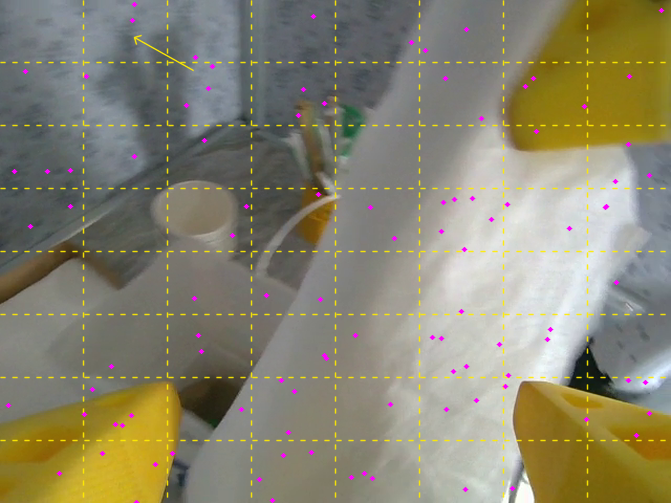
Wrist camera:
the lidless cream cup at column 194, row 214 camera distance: 49.5 cm.
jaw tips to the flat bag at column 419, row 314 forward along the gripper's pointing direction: 2.4 cm.
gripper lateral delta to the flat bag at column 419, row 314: 2.0 cm right.
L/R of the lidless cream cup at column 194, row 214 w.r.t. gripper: Left.
